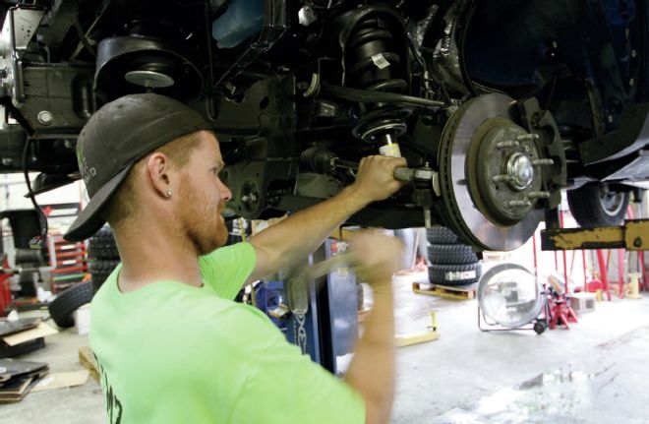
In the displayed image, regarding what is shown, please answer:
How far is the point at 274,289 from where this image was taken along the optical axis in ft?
15.0

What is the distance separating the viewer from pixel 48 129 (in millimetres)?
1432

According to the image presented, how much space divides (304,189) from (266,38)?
63 centimetres

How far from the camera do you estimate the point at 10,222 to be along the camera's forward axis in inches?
91.8

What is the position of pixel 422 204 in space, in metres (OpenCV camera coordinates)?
(0.26, -0.02, 1.33)

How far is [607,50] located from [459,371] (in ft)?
9.23

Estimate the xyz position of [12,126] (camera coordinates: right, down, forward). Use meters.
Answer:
(-1.06, -0.29, 1.70)

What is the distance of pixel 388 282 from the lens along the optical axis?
1.02m

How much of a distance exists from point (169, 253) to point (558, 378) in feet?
11.7

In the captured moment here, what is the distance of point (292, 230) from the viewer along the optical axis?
4.99 ft

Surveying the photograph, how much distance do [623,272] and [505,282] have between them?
2646 millimetres

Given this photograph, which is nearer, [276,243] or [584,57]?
[276,243]

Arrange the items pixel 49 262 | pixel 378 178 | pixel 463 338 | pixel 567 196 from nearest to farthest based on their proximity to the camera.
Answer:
pixel 378 178 < pixel 567 196 < pixel 463 338 < pixel 49 262

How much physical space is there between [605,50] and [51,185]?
2.39m

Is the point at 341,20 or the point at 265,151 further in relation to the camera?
the point at 265,151

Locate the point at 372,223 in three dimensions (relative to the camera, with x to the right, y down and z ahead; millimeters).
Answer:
(166, 41, 1732)

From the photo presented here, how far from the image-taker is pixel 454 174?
4.25ft

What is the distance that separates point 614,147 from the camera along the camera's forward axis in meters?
1.66

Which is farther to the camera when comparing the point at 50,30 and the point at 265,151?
the point at 265,151

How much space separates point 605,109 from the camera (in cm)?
180

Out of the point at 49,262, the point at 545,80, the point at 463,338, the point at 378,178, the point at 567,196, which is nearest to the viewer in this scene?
the point at 378,178

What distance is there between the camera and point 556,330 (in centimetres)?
491

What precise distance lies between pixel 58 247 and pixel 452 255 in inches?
245
